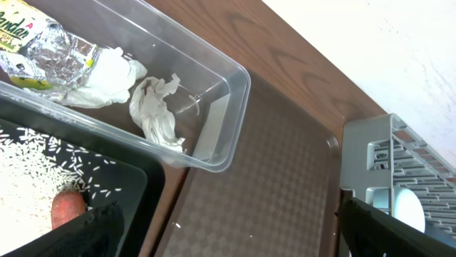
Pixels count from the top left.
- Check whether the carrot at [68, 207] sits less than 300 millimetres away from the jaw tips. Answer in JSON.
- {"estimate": true}
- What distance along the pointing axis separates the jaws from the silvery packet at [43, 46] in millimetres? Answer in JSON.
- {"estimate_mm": 173}
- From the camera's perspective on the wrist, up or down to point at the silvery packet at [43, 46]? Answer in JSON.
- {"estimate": "up"}
